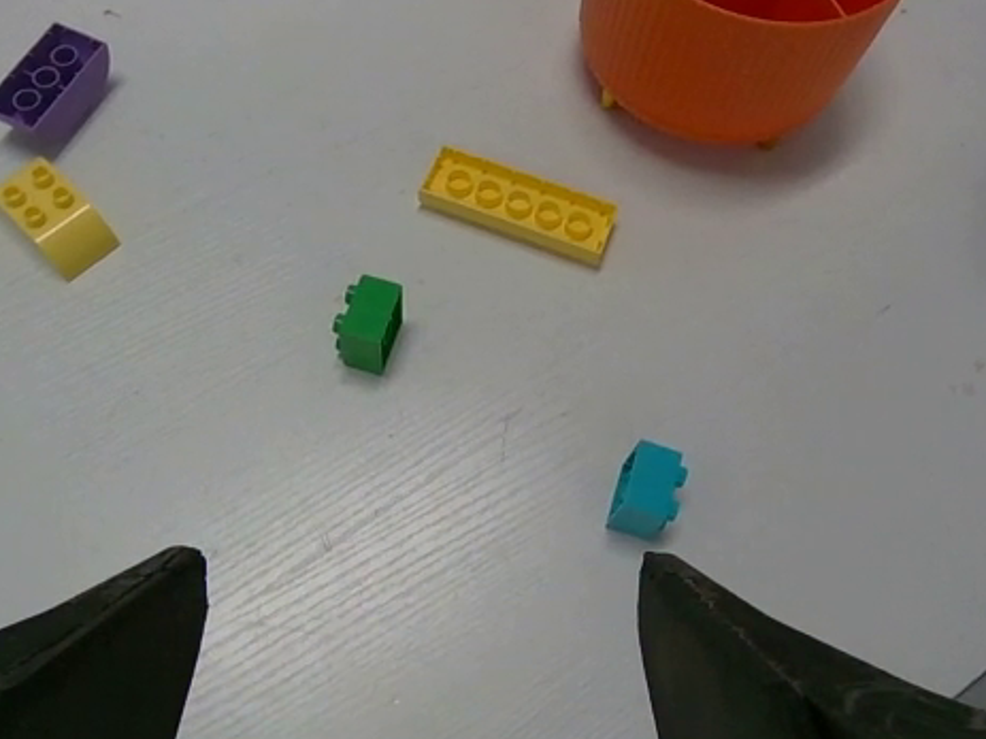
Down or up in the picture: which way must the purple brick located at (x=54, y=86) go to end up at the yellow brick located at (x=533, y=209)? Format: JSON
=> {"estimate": "down"}
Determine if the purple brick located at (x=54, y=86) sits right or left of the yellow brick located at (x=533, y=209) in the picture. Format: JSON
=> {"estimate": "left"}
